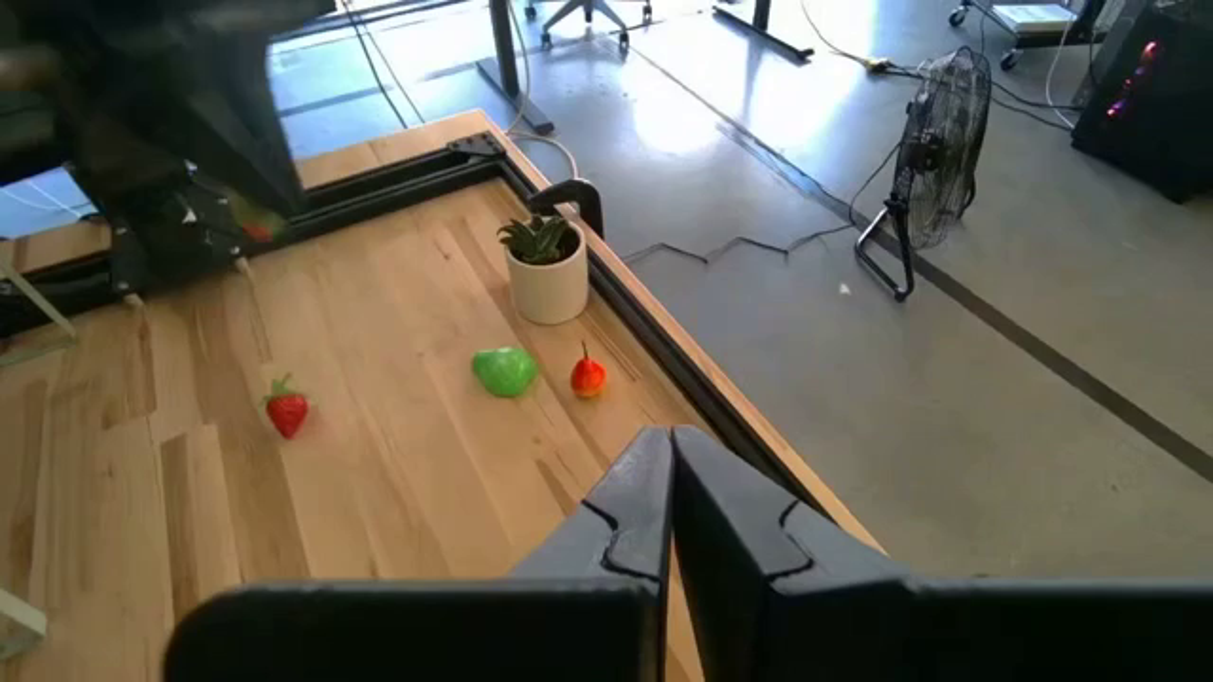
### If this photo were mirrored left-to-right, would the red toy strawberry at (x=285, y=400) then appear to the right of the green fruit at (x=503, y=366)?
Yes

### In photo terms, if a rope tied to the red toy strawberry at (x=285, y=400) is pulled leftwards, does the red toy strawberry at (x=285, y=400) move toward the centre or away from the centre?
Away from the centre

